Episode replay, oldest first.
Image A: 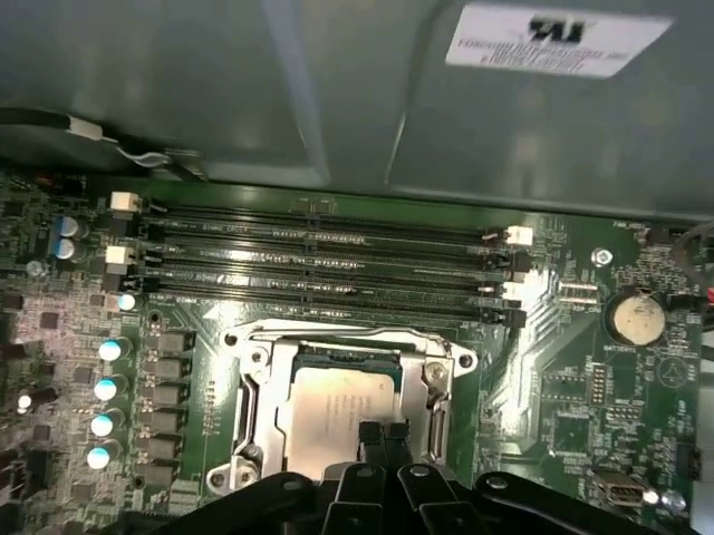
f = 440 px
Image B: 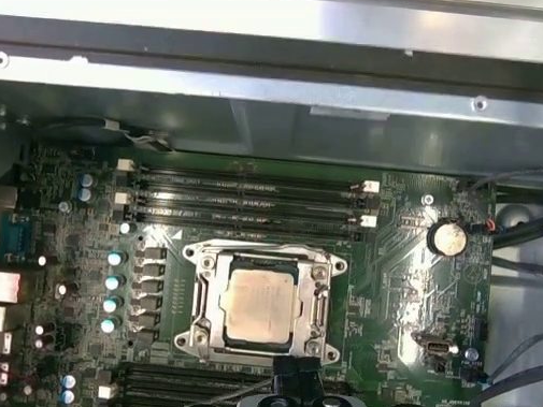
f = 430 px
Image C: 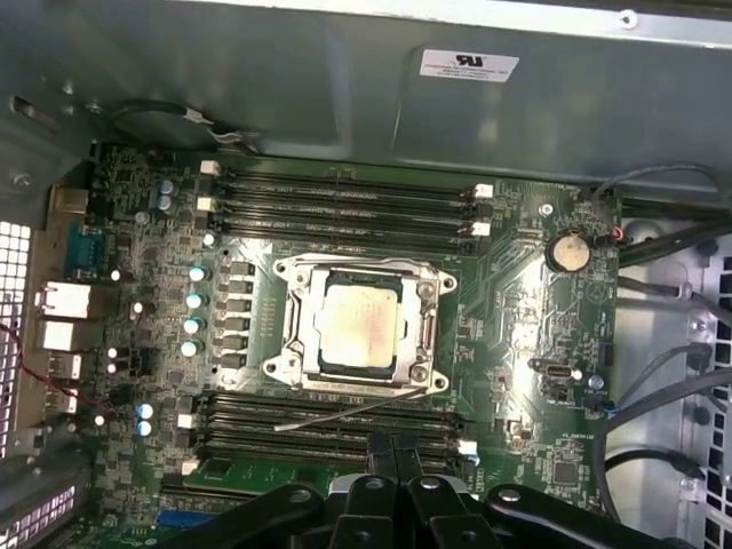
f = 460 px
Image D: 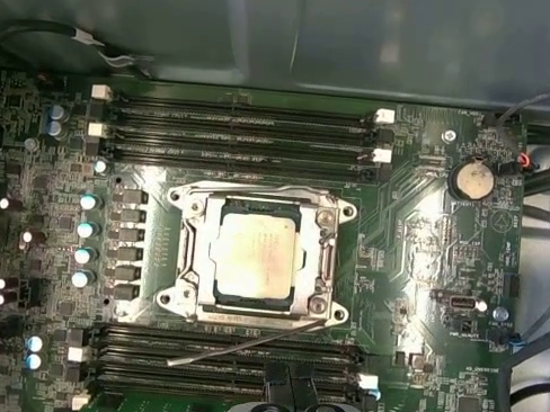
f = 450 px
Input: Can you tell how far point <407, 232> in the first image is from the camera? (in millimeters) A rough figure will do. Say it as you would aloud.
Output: One hundred seventy-seven millimetres
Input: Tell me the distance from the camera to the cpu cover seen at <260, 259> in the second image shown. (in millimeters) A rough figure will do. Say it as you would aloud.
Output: Two hundred sixty-three millimetres
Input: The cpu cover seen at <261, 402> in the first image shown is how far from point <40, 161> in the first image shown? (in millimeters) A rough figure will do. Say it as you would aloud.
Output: One hundred twenty-five millimetres
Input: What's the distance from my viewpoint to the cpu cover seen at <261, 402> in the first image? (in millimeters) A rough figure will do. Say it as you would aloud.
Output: One hundred seventy-one millimetres
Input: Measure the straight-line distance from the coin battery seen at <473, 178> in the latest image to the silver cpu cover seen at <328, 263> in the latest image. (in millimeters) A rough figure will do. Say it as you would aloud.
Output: Ninety millimetres
